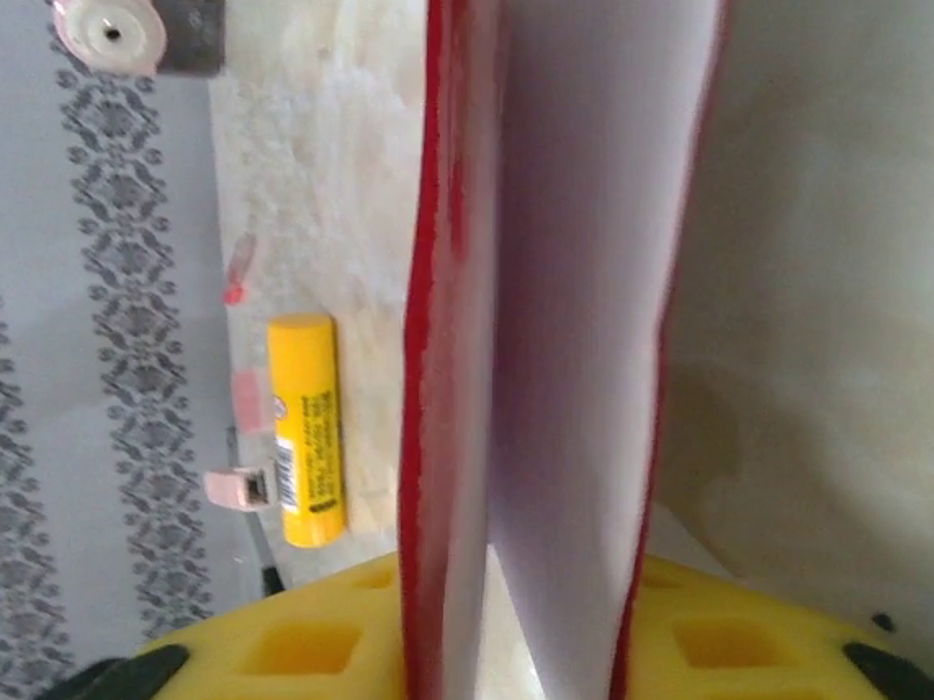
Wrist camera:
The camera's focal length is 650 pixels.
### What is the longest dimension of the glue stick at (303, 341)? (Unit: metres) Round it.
Around 0.10 metres long.

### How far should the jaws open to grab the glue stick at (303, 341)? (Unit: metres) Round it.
About 0.02 metres, judging by the image.

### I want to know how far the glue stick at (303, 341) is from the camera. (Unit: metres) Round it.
Somewhere near 0.25 metres.

